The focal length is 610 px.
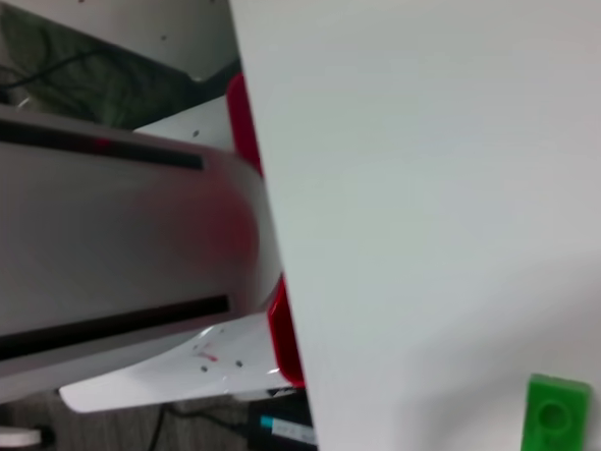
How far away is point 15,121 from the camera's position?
46.1 cm

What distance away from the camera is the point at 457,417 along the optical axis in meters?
0.199

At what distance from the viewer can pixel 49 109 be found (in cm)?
102.1

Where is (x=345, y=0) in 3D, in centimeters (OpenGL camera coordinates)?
(1.6, 7.8, -21.4)

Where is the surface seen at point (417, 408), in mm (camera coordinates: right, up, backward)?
(38, -60, -205)

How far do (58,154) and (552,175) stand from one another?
40.5 cm

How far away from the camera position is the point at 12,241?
0.442m

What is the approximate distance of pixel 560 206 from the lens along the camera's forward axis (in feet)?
0.603

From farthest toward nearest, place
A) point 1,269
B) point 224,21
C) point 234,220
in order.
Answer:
point 224,21 → point 234,220 → point 1,269

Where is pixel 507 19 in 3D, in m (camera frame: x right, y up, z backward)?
(0.063, 0.063, -0.190)

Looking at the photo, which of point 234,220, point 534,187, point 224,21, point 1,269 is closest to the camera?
point 534,187

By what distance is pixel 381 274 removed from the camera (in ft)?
0.687

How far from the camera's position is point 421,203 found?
0.665 ft

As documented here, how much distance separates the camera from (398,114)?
20.6cm

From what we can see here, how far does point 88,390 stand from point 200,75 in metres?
0.544

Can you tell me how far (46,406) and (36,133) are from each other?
1.060 m

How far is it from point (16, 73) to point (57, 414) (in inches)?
28.96

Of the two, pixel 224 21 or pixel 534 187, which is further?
pixel 224 21

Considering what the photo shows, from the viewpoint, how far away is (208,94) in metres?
1.081

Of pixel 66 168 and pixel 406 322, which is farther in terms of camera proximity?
pixel 66 168

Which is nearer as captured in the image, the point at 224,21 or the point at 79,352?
the point at 79,352

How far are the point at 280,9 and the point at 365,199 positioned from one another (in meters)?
0.077
